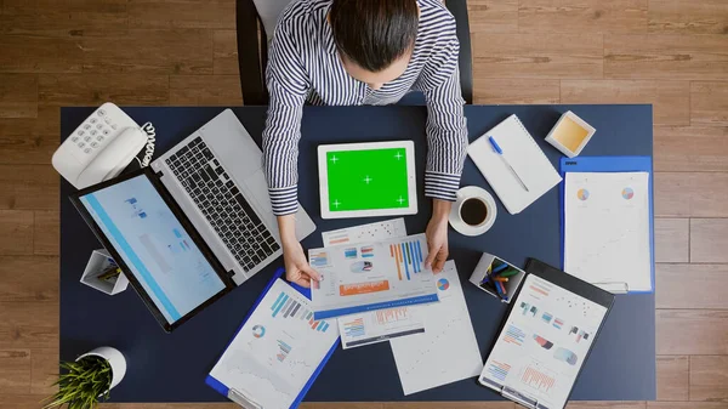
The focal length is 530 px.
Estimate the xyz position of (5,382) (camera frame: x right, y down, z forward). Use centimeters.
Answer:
(-134, 66, 197)

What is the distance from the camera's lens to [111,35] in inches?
79.3

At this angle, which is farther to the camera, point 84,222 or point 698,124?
point 698,124

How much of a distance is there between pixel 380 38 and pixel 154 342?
889 mm

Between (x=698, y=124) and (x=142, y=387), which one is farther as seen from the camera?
(x=698, y=124)

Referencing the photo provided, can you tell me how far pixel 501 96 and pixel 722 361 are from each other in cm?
130

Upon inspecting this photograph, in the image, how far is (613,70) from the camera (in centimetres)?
203

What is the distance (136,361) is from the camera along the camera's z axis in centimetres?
126

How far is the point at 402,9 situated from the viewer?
0.86m

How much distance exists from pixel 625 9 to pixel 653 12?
11cm

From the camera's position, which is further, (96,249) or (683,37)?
(683,37)

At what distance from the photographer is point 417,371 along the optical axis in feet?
4.12

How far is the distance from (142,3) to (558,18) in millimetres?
1594

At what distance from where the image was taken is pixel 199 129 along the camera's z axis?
1286 millimetres

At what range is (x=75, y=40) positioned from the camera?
2.01 m

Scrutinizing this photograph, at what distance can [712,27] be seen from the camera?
204cm

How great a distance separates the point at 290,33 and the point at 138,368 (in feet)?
2.80

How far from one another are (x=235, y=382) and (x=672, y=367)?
1.64m

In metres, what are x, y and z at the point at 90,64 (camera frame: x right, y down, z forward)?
(-1.04, -0.53, 2.01)

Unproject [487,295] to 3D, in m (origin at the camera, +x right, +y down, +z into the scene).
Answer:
(0.30, 0.22, 1.27)

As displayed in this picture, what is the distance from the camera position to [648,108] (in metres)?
1.29
